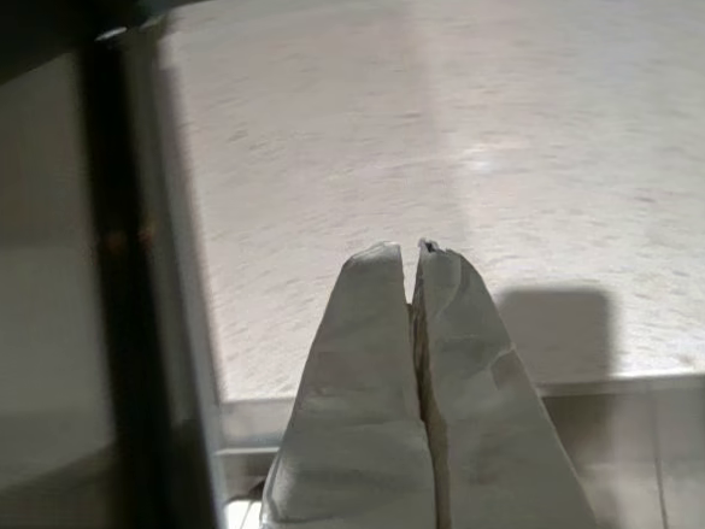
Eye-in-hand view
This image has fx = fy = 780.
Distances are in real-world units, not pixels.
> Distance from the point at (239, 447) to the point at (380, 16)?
25.9 cm
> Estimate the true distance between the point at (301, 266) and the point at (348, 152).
7.0 cm
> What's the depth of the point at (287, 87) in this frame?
46.0 cm
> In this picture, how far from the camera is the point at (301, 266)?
42.2 cm
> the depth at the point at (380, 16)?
46.2 cm
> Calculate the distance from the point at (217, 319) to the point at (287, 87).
14.3 cm
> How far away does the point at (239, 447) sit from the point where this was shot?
40.5 cm
